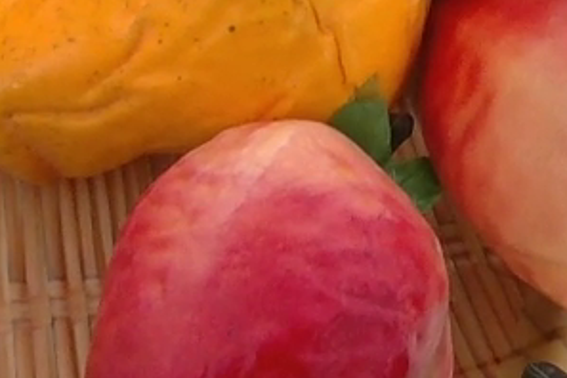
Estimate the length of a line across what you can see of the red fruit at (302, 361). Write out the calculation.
Actual span ≈ 4.7 cm
Edge pixels: (88, 361), (451, 361)
Apparent span = 451 - 88 = 363 px
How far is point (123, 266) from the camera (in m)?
0.097
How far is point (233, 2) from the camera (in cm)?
10.8
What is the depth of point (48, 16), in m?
0.114
